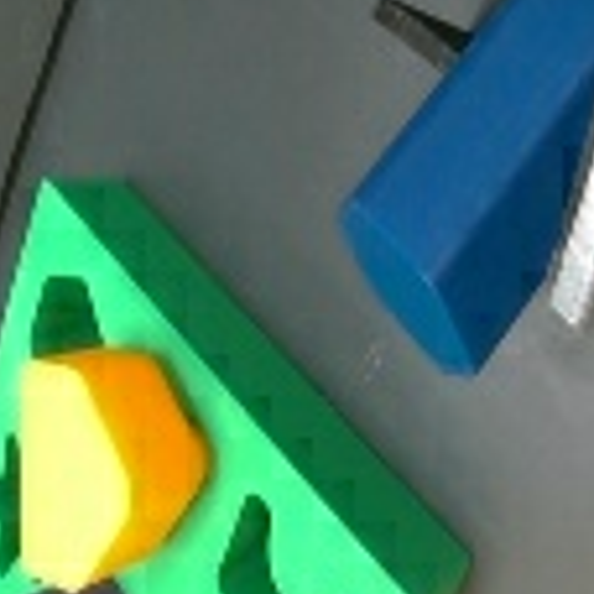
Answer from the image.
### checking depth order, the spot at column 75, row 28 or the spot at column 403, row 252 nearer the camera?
the spot at column 403, row 252

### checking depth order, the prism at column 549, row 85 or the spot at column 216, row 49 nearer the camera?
the prism at column 549, row 85

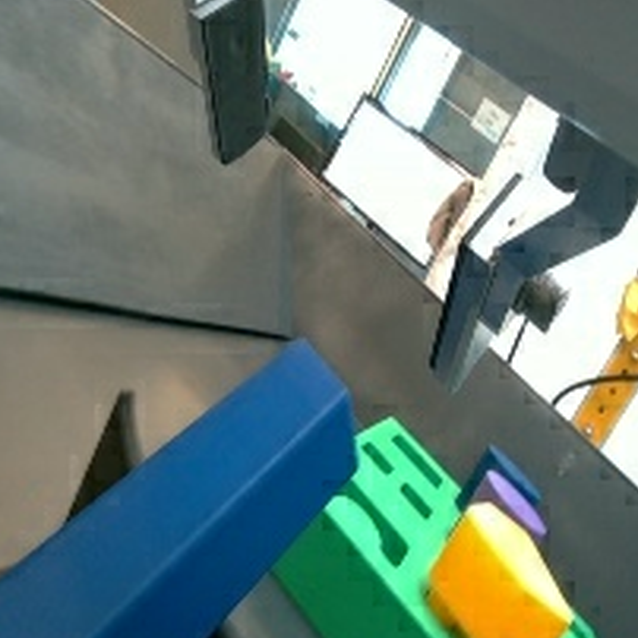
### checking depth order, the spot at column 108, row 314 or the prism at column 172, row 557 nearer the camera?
the prism at column 172, row 557

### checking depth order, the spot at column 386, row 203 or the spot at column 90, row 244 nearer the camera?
the spot at column 90, row 244

